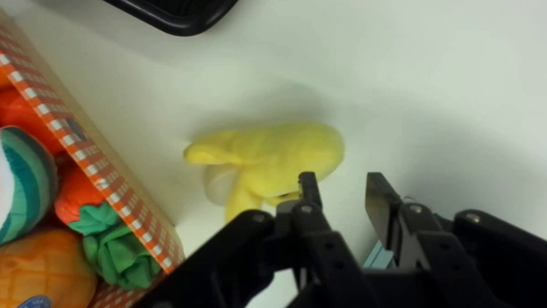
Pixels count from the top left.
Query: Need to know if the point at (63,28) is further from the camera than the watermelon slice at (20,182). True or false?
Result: true
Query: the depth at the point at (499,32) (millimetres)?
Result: 319mm
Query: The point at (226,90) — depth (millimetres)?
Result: 299mm
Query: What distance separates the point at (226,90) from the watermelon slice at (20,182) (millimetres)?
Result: 163mm
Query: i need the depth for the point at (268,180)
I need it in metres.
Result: 0.261m
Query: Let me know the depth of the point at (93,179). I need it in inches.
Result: 8.1in
